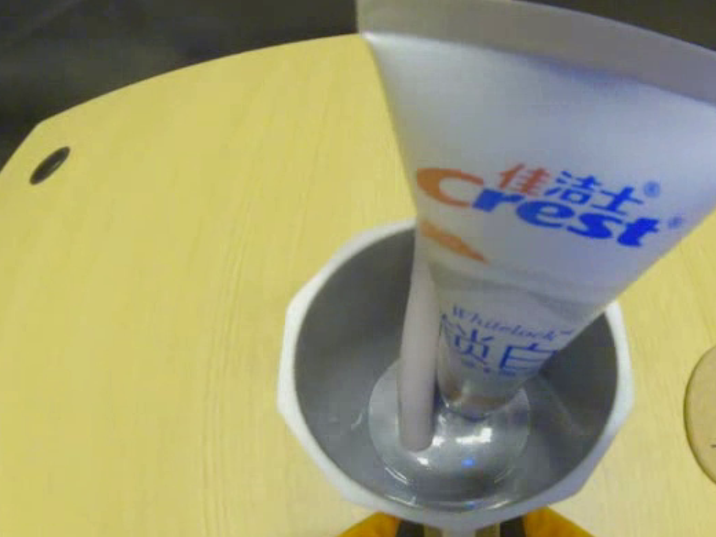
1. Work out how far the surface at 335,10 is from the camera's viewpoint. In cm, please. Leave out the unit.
42.5
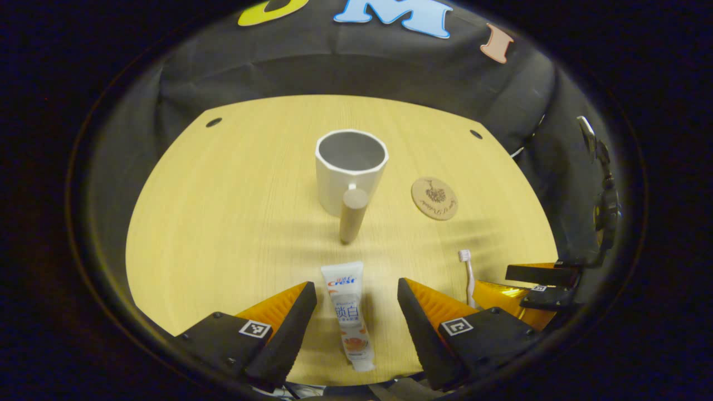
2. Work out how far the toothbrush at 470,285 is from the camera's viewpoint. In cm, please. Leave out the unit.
20.7
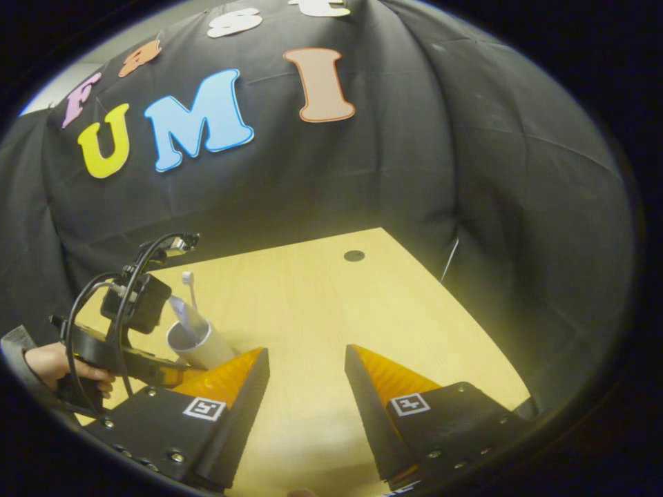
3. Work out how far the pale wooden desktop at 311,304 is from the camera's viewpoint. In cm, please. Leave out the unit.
40.9
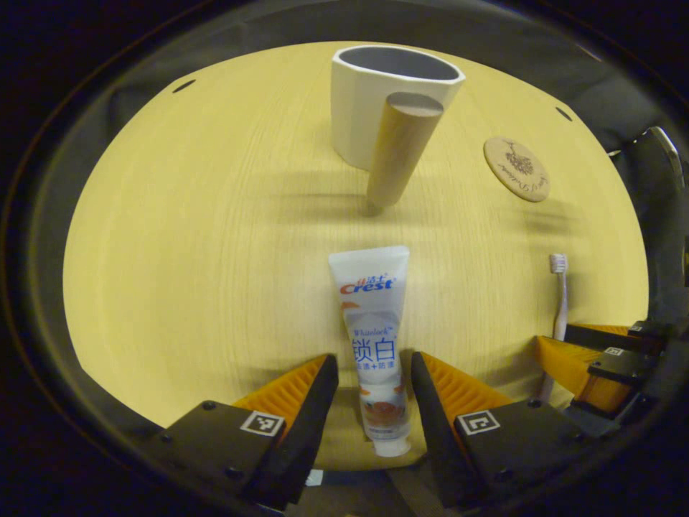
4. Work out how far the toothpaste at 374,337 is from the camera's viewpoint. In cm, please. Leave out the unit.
13.5
